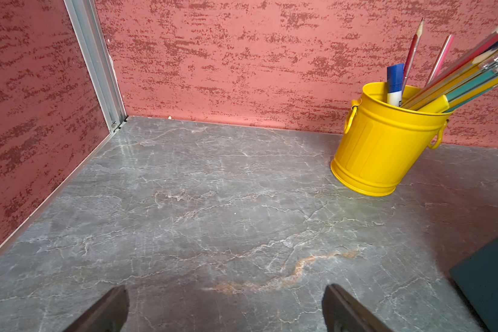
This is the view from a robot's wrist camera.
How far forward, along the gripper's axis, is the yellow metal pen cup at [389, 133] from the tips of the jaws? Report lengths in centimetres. Approximately 17.1 cm.
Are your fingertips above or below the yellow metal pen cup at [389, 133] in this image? Below.
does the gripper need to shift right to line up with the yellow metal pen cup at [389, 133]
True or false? True.
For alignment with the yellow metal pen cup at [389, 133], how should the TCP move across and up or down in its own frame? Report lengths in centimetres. Right by 19.1 cm, then up by 2.6 cm.
